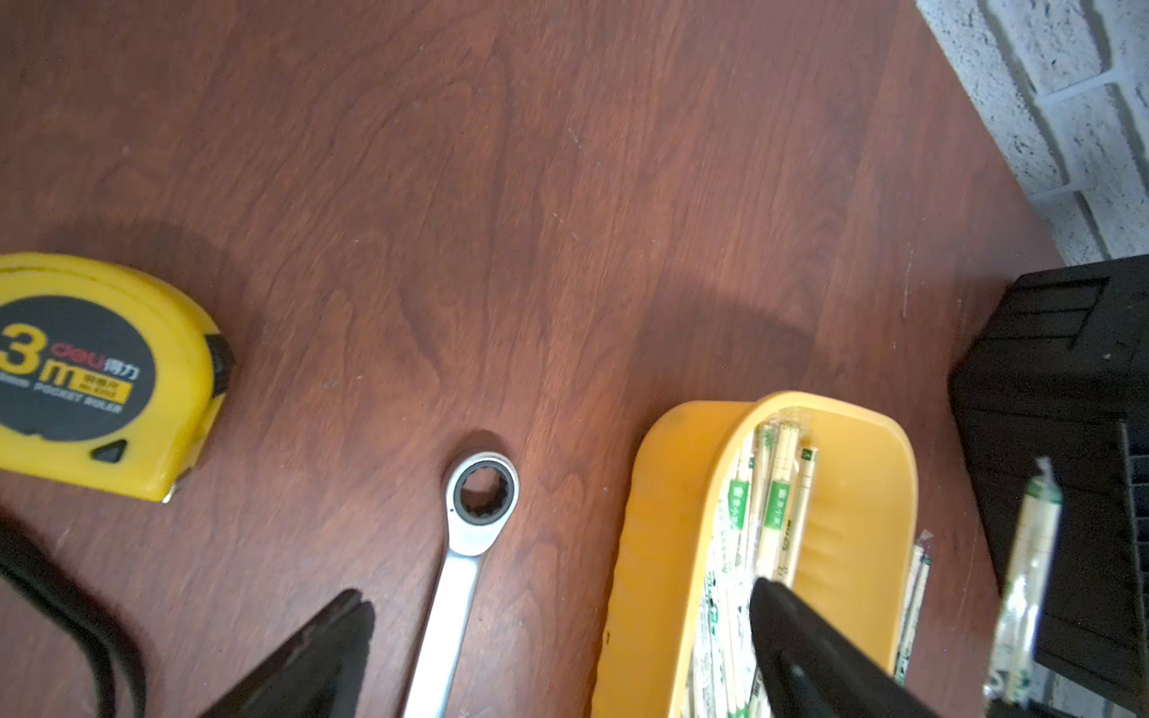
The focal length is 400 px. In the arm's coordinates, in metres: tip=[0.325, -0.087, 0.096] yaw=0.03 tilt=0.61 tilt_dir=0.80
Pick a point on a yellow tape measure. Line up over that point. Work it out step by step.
Yellow tape measure: pixel (94, 372)
Where the gripper would land: (480, 482)
Gap right in the image ≈ -0.102 m
Gap up in the image ≈ 0.048 m
Image right, in the arm's axes = (cos(yaw), sin(yaw)) = (cos(0.03), sin(0.03)) = (1.000, 0.030)
Image up, in the arm's axes = (-sin(yaw), cos(yaw)) = (-0.030, 1.000)
Move = gap right × image right + gap up × image up = -0.102 × (1.000, 0.030) + 0.048 × (-0.030, 1.000) = (-0.103, 0.045) m
Target = tip + move = (0.325, -0.087) + (-0.103, 0.045) = (0.222, -0.042) m
Length of the move = √((-0.103)² + 0.045²) = 0.112 m
Lined up before the move (within 0.02 m)? 0.112 ≥ 0.02, so no
